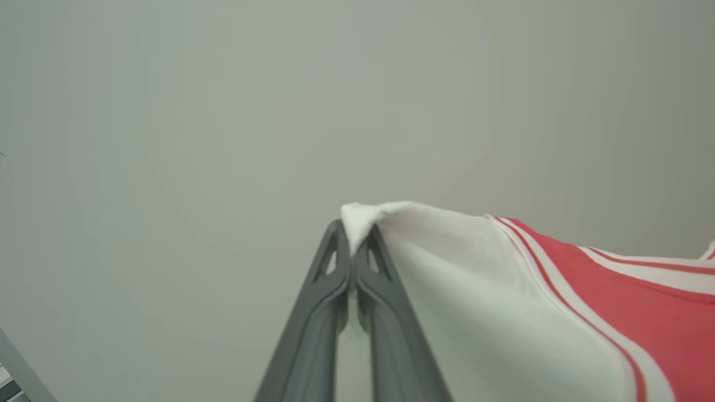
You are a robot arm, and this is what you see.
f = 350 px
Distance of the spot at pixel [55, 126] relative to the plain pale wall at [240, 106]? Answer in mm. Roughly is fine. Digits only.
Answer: 221
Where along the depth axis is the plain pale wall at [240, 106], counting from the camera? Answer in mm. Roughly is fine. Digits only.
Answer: 403
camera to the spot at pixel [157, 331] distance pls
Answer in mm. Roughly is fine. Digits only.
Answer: 404
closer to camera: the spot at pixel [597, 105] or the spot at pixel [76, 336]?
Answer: spot at pixel [76, 336]
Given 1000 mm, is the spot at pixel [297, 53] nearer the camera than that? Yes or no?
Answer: Yes
